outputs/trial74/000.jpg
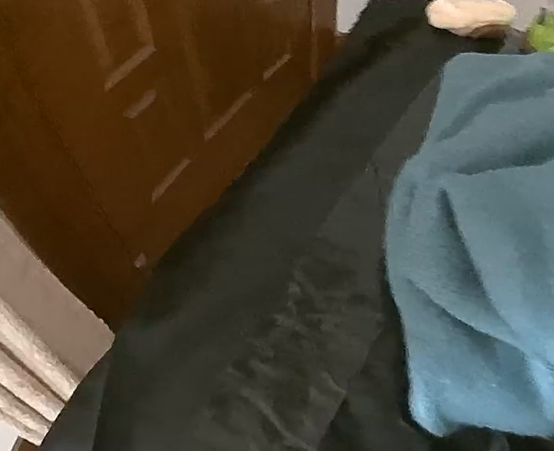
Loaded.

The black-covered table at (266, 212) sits 26 cm from the camera.
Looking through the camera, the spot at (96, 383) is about 21 cm away.
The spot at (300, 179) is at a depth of 28 cm.
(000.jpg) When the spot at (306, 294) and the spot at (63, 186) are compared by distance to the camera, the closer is the spot at (306, 294).
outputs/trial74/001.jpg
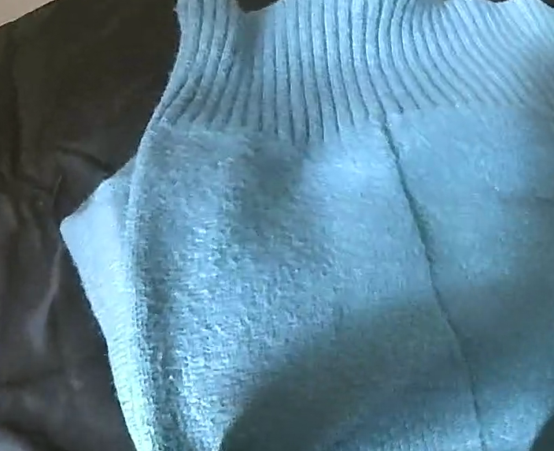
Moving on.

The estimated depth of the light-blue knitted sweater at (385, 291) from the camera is 14 cm.
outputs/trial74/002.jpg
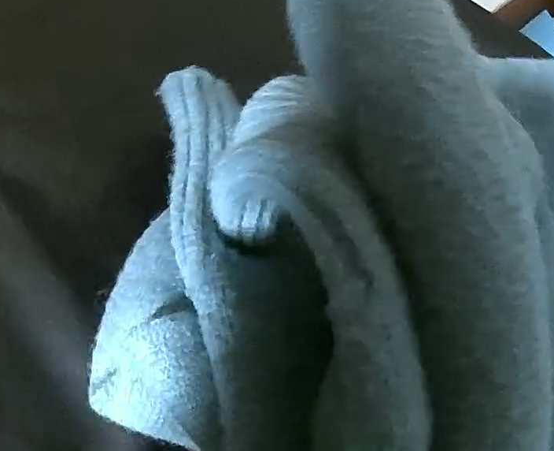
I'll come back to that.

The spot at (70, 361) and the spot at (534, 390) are 11 cm apart.
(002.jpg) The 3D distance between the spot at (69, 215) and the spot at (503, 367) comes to 12 cm.
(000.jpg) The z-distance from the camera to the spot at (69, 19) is 64 cm.
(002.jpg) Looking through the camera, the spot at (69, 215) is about 13 cm away.
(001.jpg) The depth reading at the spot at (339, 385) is 13 cm.
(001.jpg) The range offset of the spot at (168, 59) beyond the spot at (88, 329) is 7 cm.
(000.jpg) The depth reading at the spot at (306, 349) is 21 cm.
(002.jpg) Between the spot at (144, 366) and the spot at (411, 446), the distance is 6 cm.
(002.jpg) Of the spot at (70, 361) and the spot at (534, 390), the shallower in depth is the spot at (534, 390).
